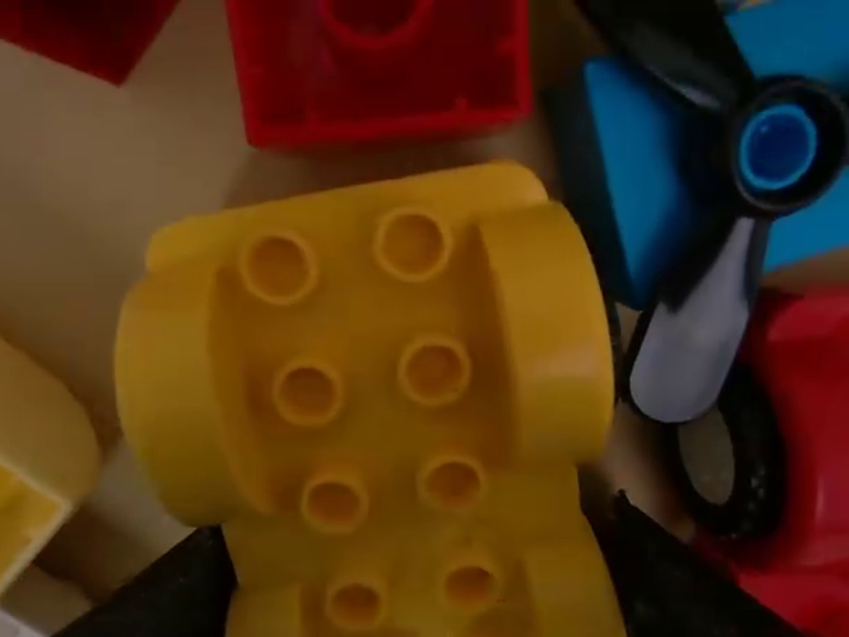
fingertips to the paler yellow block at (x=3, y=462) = 57 mm to the left, then 25 mm up, then 11 mm back
